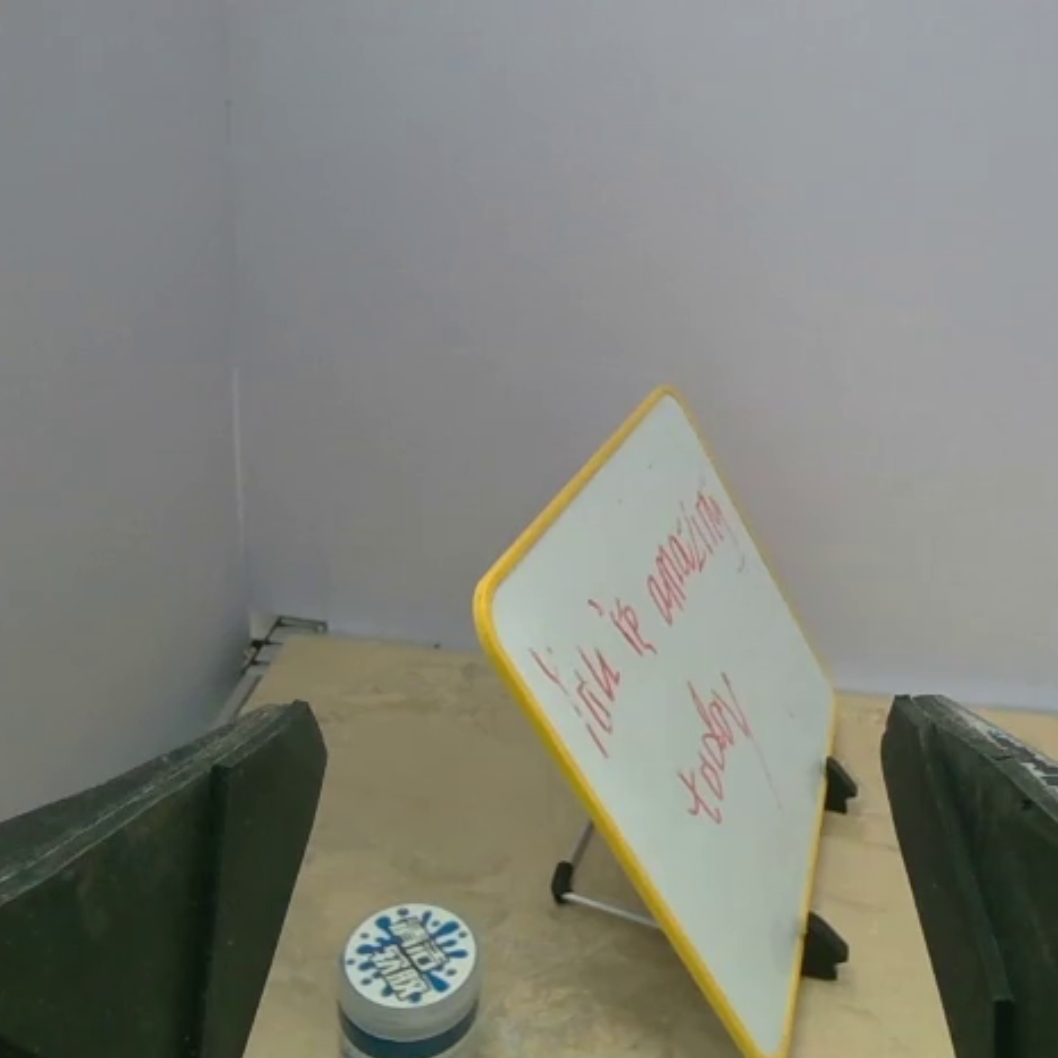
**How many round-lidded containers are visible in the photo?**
One container

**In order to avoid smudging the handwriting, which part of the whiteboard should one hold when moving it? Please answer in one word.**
Frame

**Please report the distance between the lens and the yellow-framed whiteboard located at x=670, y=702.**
50.2 centimetres

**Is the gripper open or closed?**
It is open

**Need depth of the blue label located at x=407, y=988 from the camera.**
42.1 centimetres

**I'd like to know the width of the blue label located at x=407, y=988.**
4.8 centimetres

